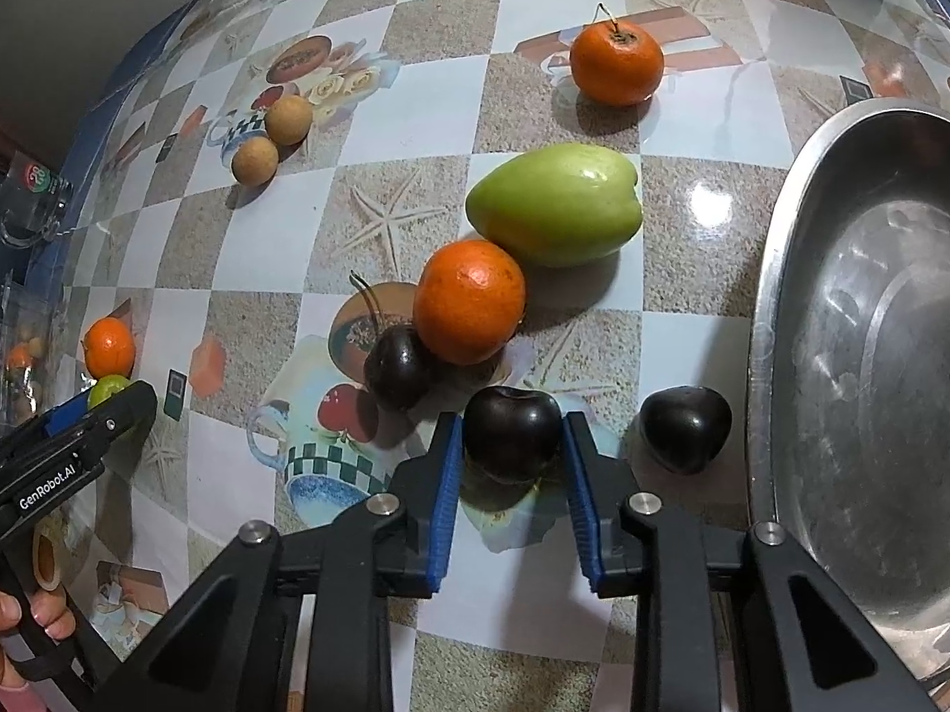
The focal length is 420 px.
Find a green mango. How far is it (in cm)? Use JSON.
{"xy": [561, 204], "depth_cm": 11.4}
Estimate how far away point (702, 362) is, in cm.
12.8
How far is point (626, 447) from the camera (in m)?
0.127
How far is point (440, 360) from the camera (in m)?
0.135
